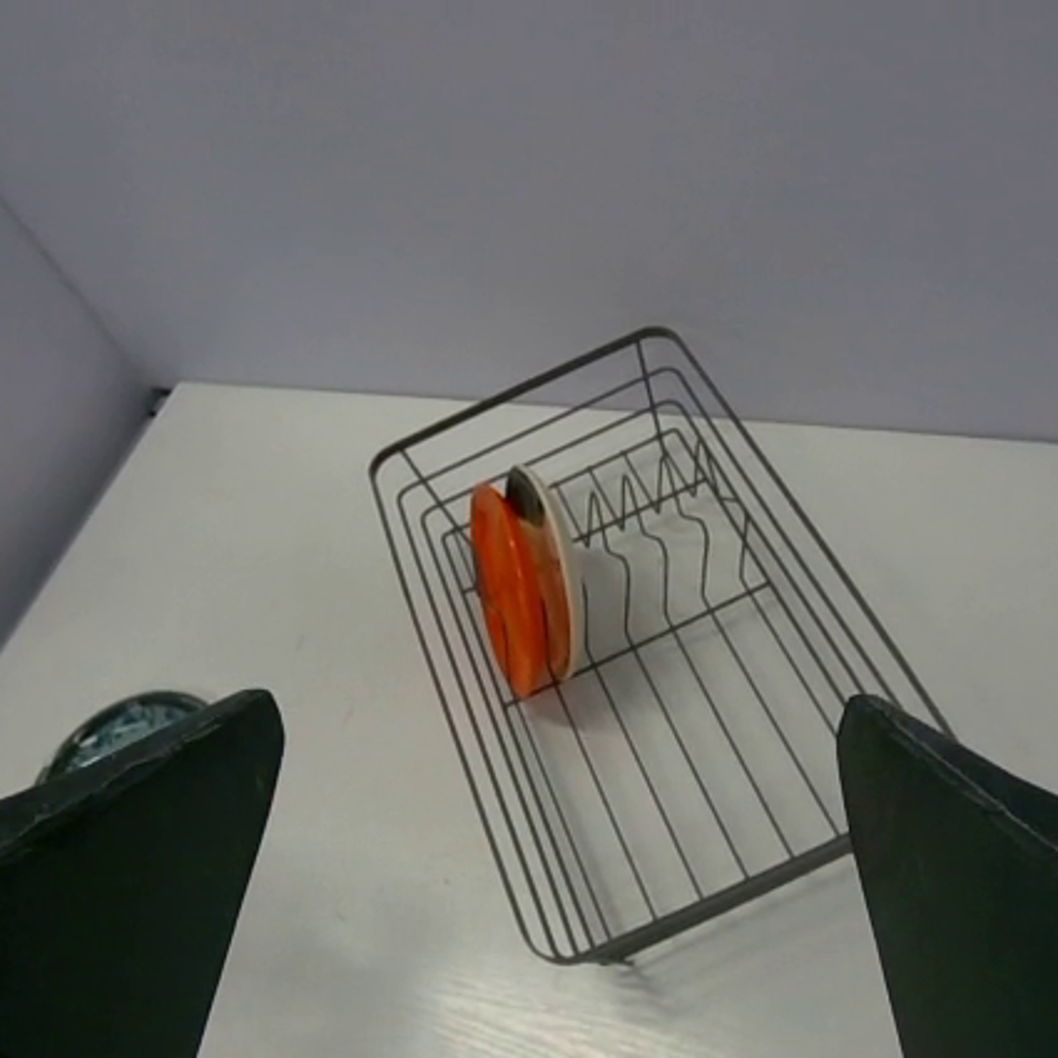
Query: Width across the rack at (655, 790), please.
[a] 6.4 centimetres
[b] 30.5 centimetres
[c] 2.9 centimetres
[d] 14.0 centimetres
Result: b
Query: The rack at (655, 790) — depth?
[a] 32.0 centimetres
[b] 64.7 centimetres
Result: b
